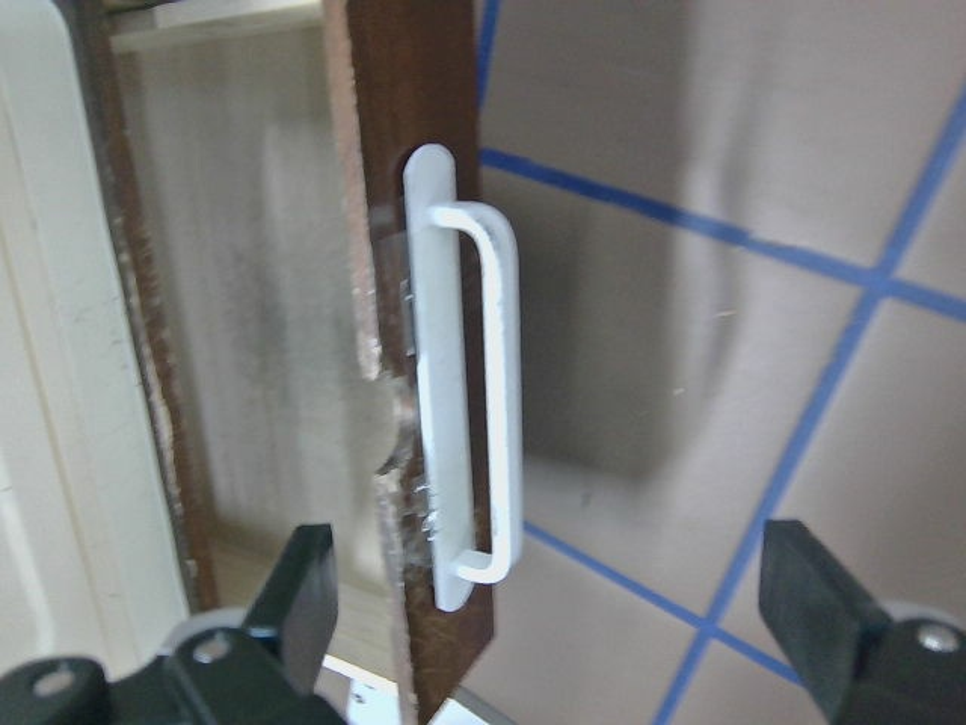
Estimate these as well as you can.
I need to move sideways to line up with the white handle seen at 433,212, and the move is 0.04 meters to the left.
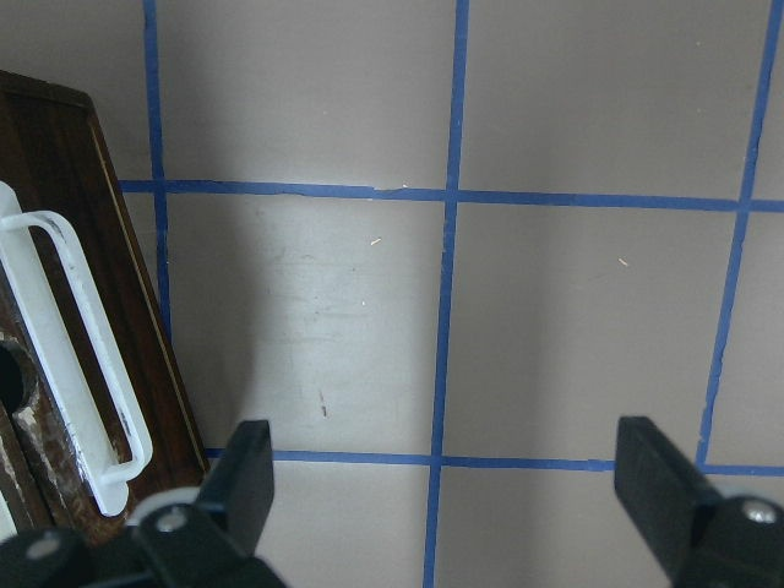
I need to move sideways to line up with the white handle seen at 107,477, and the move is 0.19 meters to the left.
